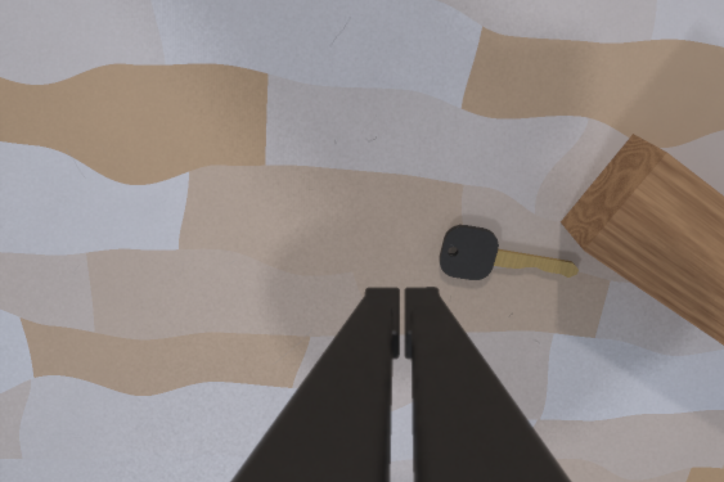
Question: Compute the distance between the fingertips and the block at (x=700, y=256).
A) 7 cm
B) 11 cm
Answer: B

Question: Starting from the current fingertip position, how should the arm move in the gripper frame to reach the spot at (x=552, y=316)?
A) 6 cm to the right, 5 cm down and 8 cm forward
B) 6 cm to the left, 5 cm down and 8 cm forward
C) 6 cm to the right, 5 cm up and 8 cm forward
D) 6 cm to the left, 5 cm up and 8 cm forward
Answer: A

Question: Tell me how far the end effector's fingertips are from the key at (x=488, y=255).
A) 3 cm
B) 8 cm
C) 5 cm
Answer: B

